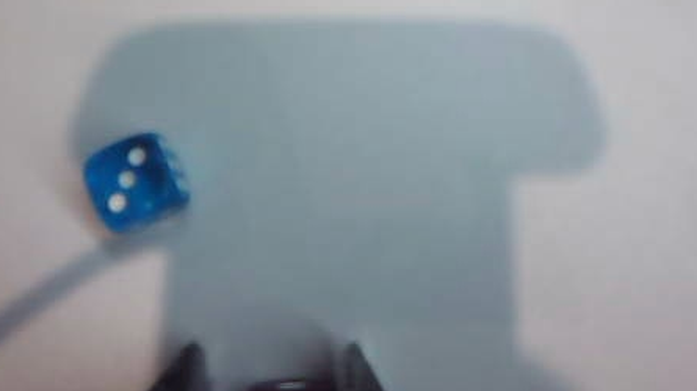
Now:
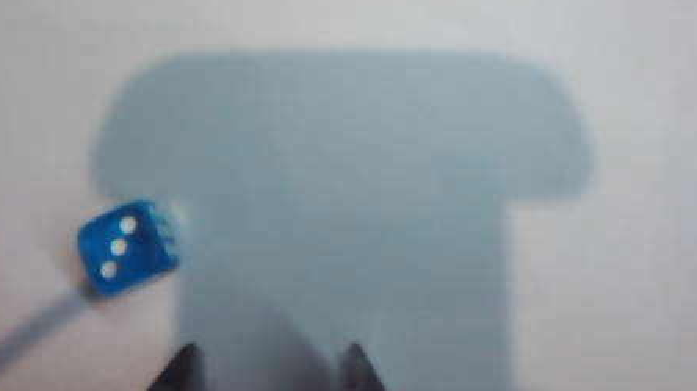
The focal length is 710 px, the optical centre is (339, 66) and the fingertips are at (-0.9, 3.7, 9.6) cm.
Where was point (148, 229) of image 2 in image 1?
[157, 162]
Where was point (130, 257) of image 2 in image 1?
[139, 191]
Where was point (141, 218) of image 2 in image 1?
[151, 150]
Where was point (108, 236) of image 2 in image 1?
[116, 168]
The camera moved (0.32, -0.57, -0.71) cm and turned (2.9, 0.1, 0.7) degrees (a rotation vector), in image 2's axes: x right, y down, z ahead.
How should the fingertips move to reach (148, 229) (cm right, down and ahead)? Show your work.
Match in image 1: (157, 162)
Lens distortion: small
With the camera's turn undone = (157, 162) rotated by (-2.9, -0.1, -0.7) degrees = (156, 201)
Parallax in y = 201 − 229 = -28 px
Pixels from centre = 201 − 66 = 135 px
Depth = (focal length × move down − pixels from centre × move ahead) ÷ parallax = (710 × (-0.57) − 135 × (-0.71)) ÷ (-28) = (-404.7 − (-95.85)) ÷ (-28) = -308.85 ÷ (-28) = 11.0 cm
Right of the camera = (x − centre x) × depth ÷ focal length = (148 − 339) × 11.0 ÷ 710 = -3.0 cm
Down from the camera = (y − centre y) × depth ÷ focal length = (229 − 66) × 11.0 ÷ 710 = 2.5 cm
From the fingertips = (right, down, depth) − fingertips = (-3.0, 2.5, 11.0) − (-0.9, 3.7, 9.6) = (-2.1, -1.2, 1.4) cm
If I closed now, would that point be between the fingertips? no
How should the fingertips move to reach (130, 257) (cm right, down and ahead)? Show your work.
Match in image 1: (139, 191)
Lens distortion: small
With the camera's turn undone = (139, 191) rotated by (-2.9, -0.1, -0.7) degrees = (137, 231)
Parallax in y = 231 − 257 = -26 px
Pixels from centre = 231 − 66 = 165 px
Depth = (focal length × move down − pixels from centre × move ahead) ÷ parallax = (710 × (-0.57) − 165 × (-0.71)) ÷ (-26) = (-404.7 − (-117.15)) ÷ (-26) = -287.55 ÷ (-26) = 11.1 cm
Right of the camera = (x − centre x) × depth ÷ focal length = (130 − 339) × 11.1 ÷ 710 = -3.3 cm
Down from the camera = (y − centre y) × depth ÷ focal length = (257 − 66) × 11.1 ÷ 710 = 3.0 cm
From the fingertips = (right, down, depth) − fingertips = (-3.3, 3.0, 11.1) − (-0.9, 3.7, 9.6) = (-2.4, -0.7, 1.5) cm
If I closed now, would that point be between the fingertips? no
